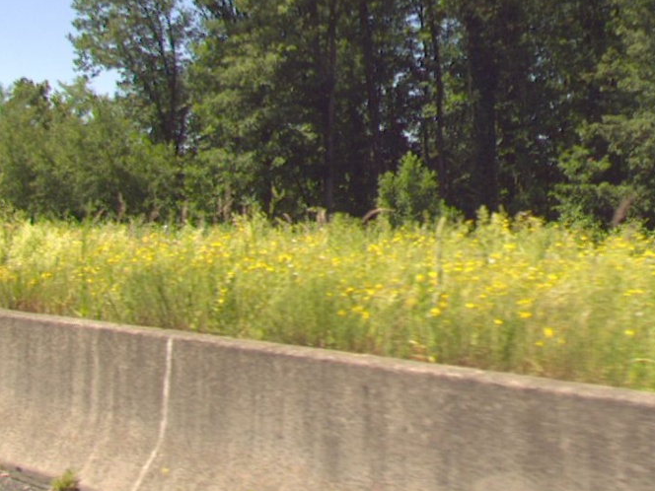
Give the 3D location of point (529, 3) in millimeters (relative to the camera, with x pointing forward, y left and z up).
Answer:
(50010, -10571, 12265)

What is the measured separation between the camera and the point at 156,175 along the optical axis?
5486 centimetres

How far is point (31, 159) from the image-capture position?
2165 inches

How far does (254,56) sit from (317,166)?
25.4 ft

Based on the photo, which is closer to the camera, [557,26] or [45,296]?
[45,296]

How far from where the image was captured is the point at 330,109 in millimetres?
57633

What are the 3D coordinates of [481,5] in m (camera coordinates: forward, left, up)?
(50.44, -8.13, 12.24)

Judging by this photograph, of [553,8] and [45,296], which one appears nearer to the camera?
[45,296]

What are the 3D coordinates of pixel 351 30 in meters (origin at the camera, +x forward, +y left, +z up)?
(61.97, -1.63, 13.33)

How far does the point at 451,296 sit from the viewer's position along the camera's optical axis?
4.87 m

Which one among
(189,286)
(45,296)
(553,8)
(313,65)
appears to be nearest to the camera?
(189,286)

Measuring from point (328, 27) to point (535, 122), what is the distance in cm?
1296

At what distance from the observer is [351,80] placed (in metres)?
61.5

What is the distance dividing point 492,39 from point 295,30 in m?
11.5

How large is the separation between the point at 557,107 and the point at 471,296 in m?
51.1

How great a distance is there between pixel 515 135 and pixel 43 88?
125 ft

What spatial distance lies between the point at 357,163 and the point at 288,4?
42.0 feet

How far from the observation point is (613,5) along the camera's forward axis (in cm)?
4843

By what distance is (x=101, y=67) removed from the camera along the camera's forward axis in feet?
263

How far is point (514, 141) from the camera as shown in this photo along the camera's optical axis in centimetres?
6635

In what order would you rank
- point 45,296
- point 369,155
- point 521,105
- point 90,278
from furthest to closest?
1. point 369,155
2. point 521,105
3. point 45,296
4. point 90,278

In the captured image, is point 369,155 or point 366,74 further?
point 369,155

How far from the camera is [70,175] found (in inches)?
2220
